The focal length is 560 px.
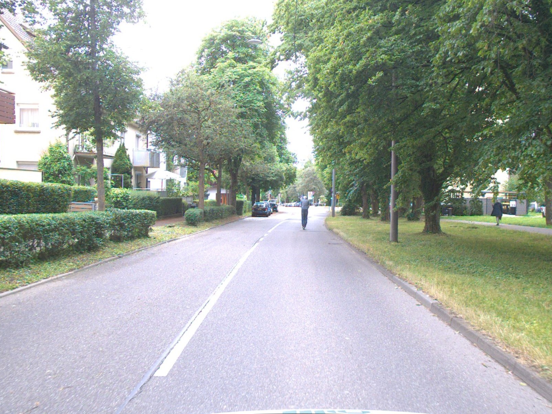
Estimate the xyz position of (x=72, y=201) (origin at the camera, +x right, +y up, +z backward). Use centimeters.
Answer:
(-797, 19, -2221)

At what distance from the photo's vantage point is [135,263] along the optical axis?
1375 centimetres

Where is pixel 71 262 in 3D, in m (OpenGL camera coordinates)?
(-4.57, -1.19, -12.66)

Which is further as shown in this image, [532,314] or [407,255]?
[407,255]

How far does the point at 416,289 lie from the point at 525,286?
180 cm

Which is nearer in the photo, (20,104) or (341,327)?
(341,327)

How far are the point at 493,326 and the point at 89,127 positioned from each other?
15.2 metres

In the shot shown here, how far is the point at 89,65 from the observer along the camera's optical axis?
52.9 feet

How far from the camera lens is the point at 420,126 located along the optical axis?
2037 cm

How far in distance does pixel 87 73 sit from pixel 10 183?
168 inches

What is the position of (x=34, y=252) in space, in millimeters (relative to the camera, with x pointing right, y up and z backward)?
(-4880, -881, -11463)

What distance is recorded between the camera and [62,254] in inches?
511

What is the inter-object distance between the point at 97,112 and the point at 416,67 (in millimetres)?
9255

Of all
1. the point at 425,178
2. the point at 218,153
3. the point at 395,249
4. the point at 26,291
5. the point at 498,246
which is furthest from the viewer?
the point at 218,153

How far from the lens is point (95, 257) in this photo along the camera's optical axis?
14.0 meters

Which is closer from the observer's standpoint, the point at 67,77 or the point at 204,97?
the point at 67,77

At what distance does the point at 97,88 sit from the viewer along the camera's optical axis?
15573 millimetres

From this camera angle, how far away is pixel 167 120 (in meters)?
32.6

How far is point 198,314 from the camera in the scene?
7.57 m

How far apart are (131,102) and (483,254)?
10.9m

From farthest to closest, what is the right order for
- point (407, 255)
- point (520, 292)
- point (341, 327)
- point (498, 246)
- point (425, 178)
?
point (425, 178) > point (498, 246) > point (407, 255) > point (520, 292) > point (341, 327)

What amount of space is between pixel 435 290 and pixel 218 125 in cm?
2680

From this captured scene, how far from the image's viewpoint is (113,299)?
870 cm
